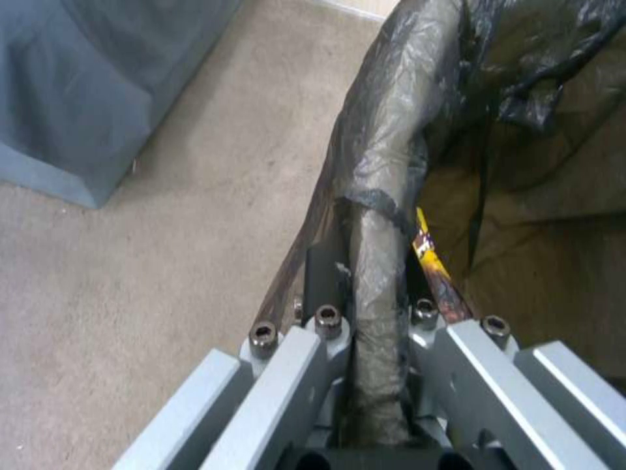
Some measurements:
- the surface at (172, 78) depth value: 63.8 cm.
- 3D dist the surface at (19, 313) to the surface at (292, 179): 47.4 cm.
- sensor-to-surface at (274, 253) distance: 57.4 cm.
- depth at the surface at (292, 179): 66.2 cm.
